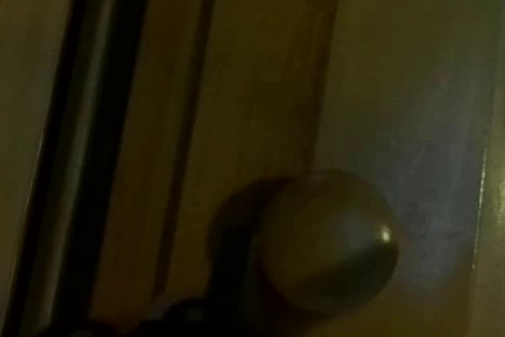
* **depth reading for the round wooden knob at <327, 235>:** 7.8 inches
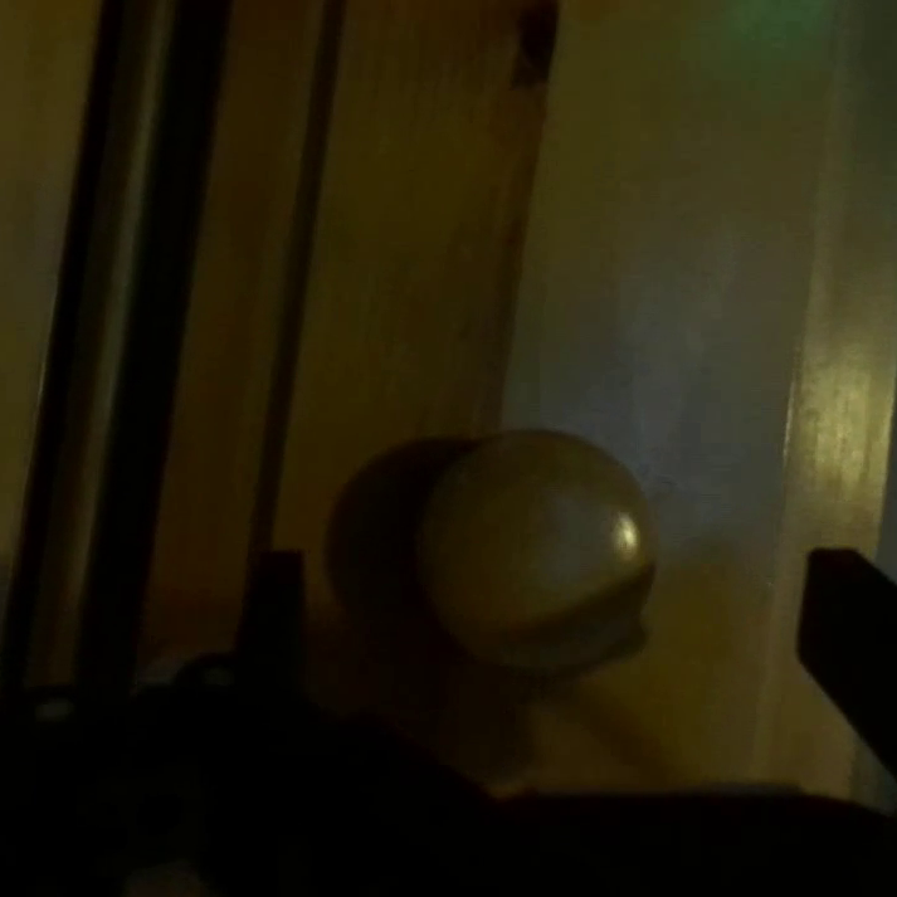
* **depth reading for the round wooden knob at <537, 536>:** 6.7 inches
